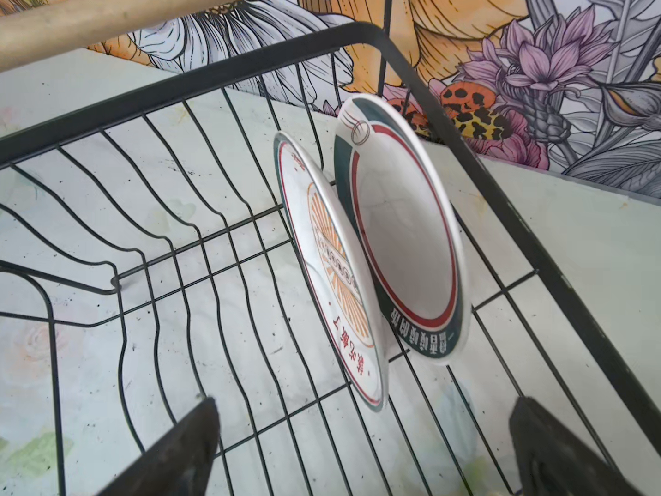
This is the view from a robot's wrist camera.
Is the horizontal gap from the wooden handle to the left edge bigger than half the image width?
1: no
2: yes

1

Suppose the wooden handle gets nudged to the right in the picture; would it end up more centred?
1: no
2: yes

2

